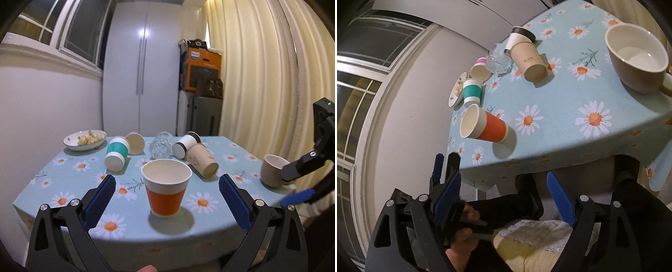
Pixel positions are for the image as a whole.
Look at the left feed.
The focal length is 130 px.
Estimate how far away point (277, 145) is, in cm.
68.4
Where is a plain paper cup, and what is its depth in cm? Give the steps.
Location: (135, 143)
Edges: (133, 132), (138, 154)
Span in pixels = sqrt((138 - 133)^2 + (154 - 132)^2) = 23 px
Real span: about 7.9 cm
Depth = focal length * real span / span in pixels = 130 * 7.9 / 23 = 44.7 cm
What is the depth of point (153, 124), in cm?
174.2
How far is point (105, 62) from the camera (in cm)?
133.5
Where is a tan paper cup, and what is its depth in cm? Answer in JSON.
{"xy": [202, 159], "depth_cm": 32.8}
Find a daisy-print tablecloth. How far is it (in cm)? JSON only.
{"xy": [209, 217], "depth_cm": 20.3}
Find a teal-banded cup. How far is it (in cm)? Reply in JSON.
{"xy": [117, 154], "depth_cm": 32.1}
